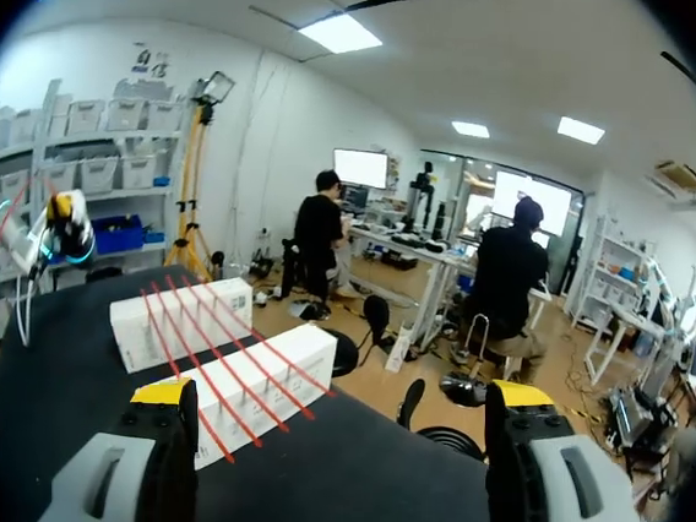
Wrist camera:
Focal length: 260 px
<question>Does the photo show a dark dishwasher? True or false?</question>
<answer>false</answer>
<question>Locate any blocks and estimate the distance from the camera (mm). Write "none" for anything that's not in the picture.</question>
<answer>(251, 384), 250 mm</answer>
